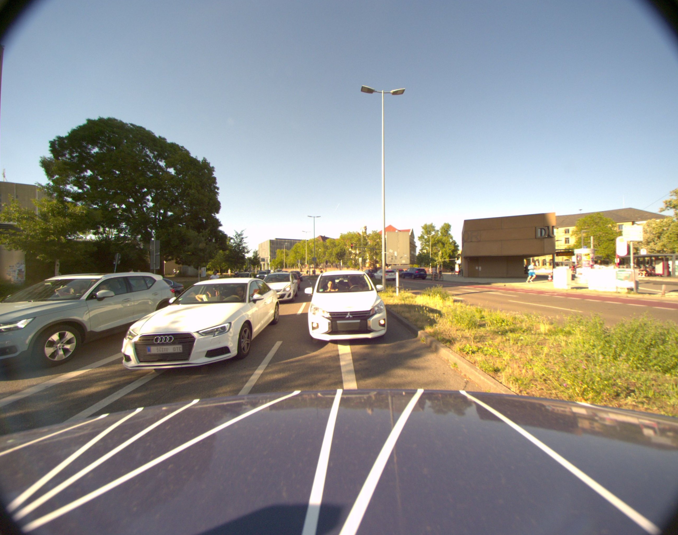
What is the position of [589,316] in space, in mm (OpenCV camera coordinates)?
(8172, 1615, 7731)

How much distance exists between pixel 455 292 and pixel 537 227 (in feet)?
65.5

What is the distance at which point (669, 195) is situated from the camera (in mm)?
50415

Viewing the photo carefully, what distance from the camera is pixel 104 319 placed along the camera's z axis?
509 centimetres

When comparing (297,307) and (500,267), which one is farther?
(500,267)

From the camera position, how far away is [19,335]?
3.67 meters

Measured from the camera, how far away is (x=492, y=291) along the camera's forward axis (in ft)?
51.8

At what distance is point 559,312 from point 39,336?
1363 centimetres

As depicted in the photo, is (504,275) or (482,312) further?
(504,275)

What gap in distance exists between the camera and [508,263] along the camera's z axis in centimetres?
3190

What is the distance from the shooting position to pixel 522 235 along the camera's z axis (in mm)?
28005

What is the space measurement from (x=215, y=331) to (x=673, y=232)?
86.0m

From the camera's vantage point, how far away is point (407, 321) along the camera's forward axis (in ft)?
21.7

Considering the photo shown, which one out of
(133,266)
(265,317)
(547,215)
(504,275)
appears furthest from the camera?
(133,266)

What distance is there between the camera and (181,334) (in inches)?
140

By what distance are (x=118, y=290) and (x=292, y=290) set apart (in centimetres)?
653

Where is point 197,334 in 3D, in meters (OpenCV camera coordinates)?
(-2.15, 1.01, 3.62)

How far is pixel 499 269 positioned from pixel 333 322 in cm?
3497

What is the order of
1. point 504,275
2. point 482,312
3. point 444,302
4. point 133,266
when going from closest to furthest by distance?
point 482,312, point 444,302, point 504,275, point 133,266

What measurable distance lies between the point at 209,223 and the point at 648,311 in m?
35.8

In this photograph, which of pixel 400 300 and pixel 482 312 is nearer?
pixel 482 312

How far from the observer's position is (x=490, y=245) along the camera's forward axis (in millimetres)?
29429

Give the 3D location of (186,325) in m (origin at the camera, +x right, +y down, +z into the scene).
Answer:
(-2.42, 0.94, 3.81)
